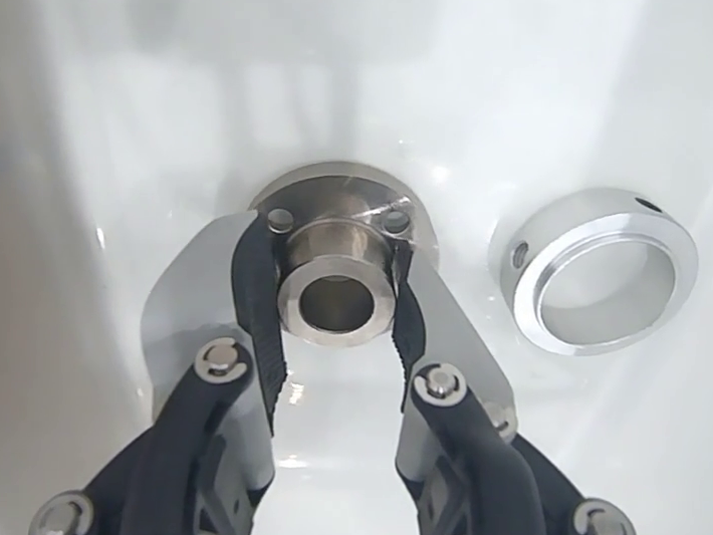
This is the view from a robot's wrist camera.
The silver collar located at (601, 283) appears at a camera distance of 6 inches.
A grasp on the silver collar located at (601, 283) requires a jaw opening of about 2 inches.
